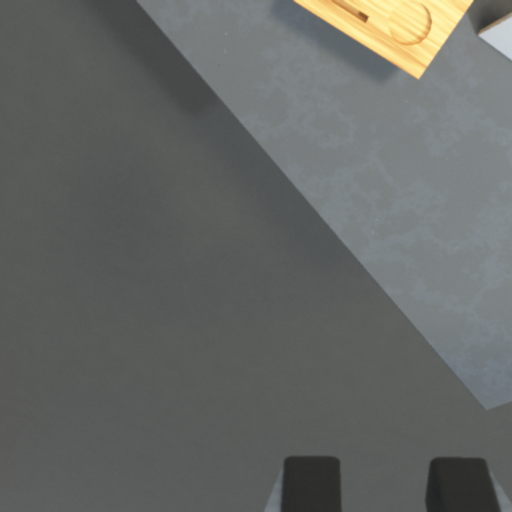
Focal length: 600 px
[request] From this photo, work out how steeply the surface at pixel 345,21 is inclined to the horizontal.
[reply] approximately 0°
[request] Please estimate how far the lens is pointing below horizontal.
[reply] approximately 51°
